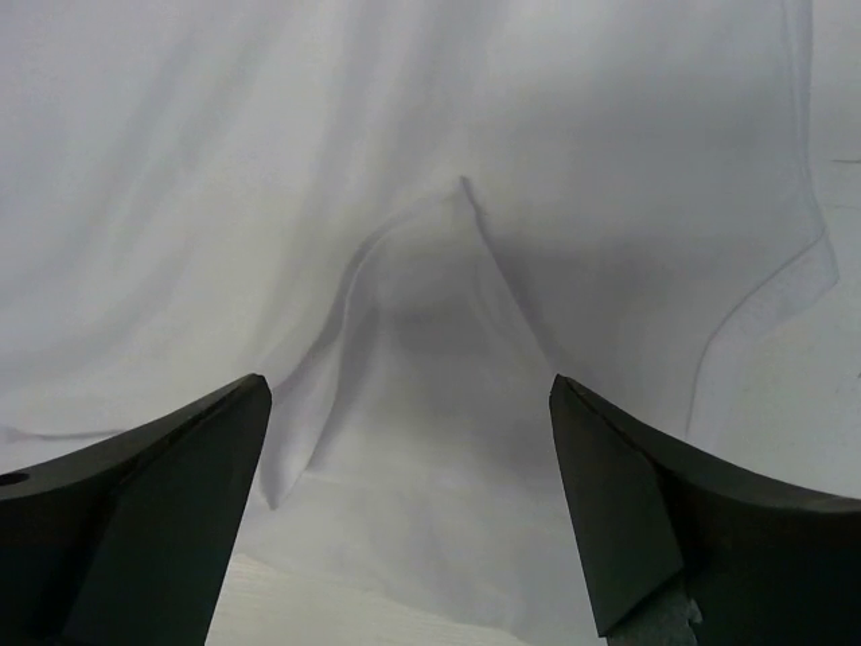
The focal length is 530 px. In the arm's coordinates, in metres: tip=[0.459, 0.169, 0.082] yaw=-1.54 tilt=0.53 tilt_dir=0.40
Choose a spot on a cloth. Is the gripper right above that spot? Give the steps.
Cloth: pixel (408, 211)
Going straight down, the gripper lands at: (450, 310)
Offset right in the image ≈ -0.017 m
Offset up in the image ≈ 0.039 m
Image right, in the arm's axes = (cos(yaw), sin(yaw)) = (cos(-1.54), sin(-1.54)) = (0.031, -1.000)
Image up, in the arm's axes = (-sin(yaw), cos(yaw)) = (1.000, 0.031)
Move = offset right * image right + offset up * image up = -0.017 * (0.031, -1.000) + 0.039 * (1.000, 0.031) = (0.038, 0.018) m
New position = tip + move = (0.459, 0.169) + (0.038, 0.018) = (0.497, 0.187) m
Length of the move = sqrt(0.038^2 + 0.018^2) = 0.042 m
Lined up (within 0.02 m)? 0.042 >= 0.02, so no
